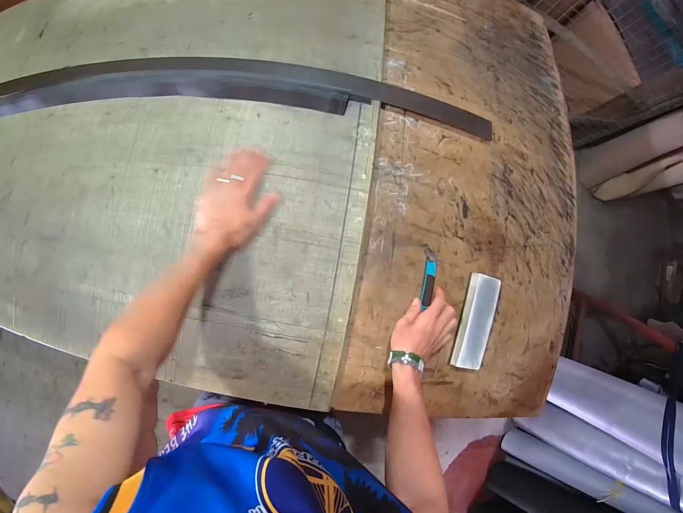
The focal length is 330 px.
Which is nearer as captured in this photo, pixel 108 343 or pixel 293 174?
pixel 108 343

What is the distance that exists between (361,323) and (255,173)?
0.31m

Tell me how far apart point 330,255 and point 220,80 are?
38.5cm

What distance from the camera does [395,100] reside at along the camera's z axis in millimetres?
600

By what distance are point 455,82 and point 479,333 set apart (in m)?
0.54

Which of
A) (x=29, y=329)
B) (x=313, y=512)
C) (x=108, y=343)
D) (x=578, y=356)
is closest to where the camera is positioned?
(x=313, y=512)

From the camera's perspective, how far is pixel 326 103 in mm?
547

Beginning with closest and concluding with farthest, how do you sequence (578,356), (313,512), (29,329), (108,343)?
(313,512), (108,343), (29,329), (578,356)

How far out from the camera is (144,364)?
30.0 cm

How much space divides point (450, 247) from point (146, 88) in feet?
2.21

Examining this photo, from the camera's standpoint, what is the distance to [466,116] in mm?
634

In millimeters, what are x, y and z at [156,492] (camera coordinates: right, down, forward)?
(-133, 179, 170)

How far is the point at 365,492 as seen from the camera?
26.6 cm

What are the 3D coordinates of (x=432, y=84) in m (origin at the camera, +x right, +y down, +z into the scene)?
(0.211, -0.371, 0.623)

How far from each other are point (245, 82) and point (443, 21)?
1.812ft

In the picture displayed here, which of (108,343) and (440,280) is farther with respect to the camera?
(440,280)

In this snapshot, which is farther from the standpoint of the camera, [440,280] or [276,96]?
[440,280]

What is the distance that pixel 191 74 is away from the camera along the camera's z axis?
0.52 m

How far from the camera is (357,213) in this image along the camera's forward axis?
55.4 centimetres

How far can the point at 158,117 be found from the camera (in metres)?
0.51

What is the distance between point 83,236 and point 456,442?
1.86 metres

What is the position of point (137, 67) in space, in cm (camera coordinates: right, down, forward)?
(-40.0, -41.8, 50.5)

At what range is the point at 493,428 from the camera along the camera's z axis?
1.56 meters
